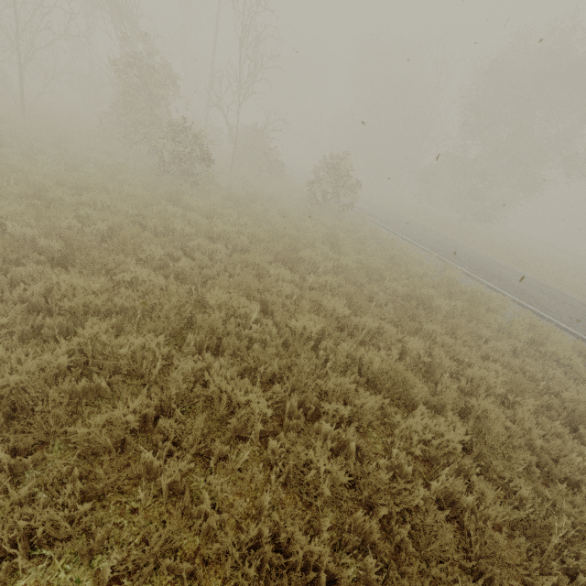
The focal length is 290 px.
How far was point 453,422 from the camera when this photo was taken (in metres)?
4.57

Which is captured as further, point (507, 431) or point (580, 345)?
point (580, 345)

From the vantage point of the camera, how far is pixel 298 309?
5789mm

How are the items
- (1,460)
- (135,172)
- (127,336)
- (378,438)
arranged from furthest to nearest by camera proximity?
(135,172) > (378,438) > (127,336) > (1,460)

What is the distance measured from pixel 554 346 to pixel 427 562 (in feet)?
23.5

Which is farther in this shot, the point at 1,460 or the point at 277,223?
the point at 277,223

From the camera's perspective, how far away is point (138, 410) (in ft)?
10.4

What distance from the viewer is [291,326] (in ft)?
17.4

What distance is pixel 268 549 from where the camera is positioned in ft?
8.31

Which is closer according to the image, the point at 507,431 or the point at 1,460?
the point at 1,460

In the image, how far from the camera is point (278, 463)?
3250mm

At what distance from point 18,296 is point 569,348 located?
1207 cm

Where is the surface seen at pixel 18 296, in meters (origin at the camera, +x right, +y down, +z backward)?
(-4.08, 0.05, -4.36)

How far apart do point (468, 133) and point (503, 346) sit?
2471 centimetres

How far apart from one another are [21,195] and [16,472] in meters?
7.02

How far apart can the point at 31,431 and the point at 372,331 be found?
559 cm

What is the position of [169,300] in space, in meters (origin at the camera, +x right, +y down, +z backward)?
(-2.09, 0.13, -4.98)

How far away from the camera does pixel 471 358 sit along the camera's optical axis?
6.63 m

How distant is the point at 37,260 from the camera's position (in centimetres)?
540

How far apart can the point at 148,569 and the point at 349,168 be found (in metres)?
17.5

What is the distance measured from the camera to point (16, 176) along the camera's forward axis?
8109 mm

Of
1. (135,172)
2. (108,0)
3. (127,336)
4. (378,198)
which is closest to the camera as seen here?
(127,336)
